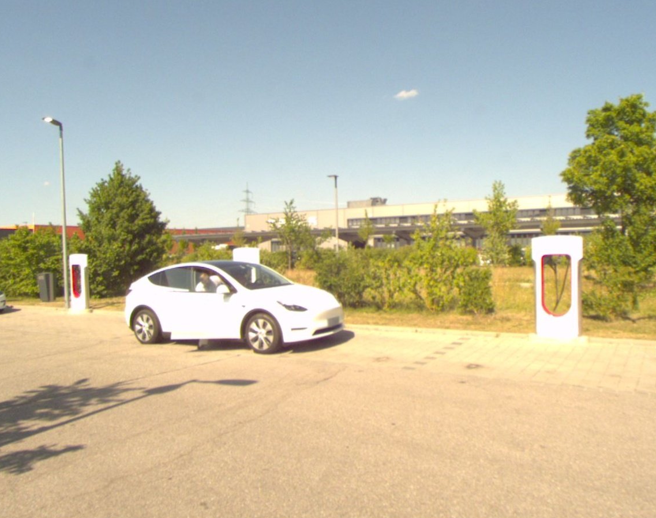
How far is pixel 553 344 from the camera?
8.72m

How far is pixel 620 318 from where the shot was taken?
1095cm

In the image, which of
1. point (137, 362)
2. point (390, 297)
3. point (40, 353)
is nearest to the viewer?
point (137, 362)

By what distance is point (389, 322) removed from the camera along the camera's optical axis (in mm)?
12258

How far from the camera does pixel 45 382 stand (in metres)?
7.80

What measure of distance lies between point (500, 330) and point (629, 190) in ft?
18.2

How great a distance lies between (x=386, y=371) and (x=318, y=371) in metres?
1.07

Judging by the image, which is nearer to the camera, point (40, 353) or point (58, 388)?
point (58, 388)

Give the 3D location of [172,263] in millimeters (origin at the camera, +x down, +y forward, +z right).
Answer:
(404, 46704, -13620)

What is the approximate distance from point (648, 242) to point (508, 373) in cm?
808

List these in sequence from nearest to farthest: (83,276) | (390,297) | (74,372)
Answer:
1. (74,372)
2. (390,297)
3. (83,276)

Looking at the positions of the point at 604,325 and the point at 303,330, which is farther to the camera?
the point at 604,325

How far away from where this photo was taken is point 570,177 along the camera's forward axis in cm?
1368

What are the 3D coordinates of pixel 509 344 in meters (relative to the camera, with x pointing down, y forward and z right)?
(1.55, 9.34, 3.28)

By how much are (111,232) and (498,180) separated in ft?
74.5

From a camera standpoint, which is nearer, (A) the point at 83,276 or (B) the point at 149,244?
(A) the point at 83,276

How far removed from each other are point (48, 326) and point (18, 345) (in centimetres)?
312

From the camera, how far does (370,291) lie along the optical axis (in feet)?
43.1

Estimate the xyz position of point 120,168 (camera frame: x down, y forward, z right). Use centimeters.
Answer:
(-414, 2442, -948)

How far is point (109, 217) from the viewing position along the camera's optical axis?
22.9 m

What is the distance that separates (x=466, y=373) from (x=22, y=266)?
20987 mm

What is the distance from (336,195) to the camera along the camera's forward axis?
24850mm

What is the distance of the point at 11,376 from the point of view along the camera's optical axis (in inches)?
325
